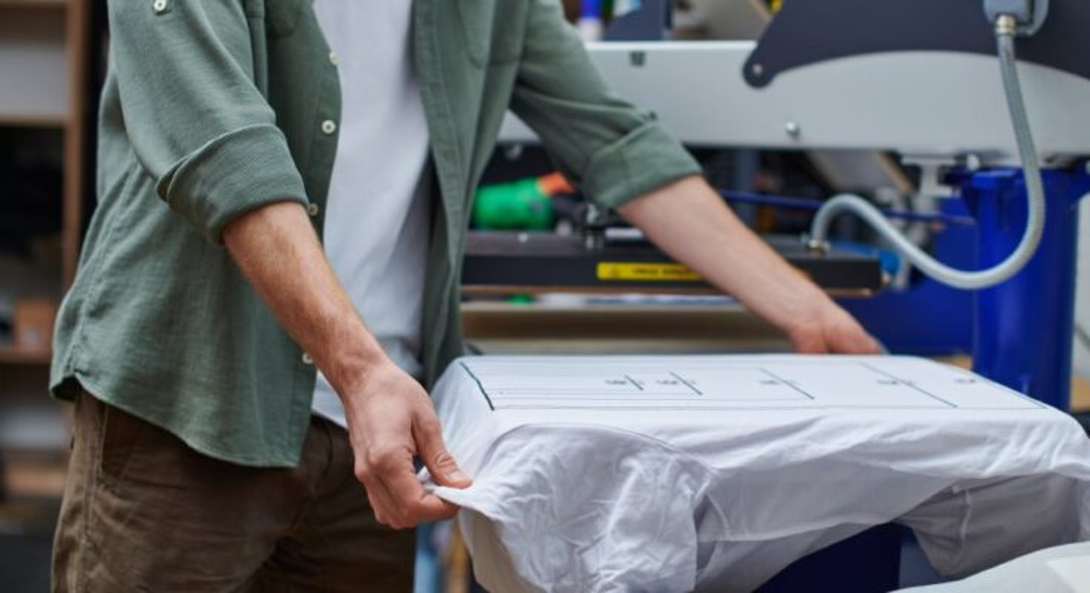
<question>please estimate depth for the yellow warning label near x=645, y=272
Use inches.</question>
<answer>Roughly 115.5 inches</answer>
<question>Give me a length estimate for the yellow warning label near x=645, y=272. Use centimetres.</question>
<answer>Roughly 15.0 centimetres</answer>
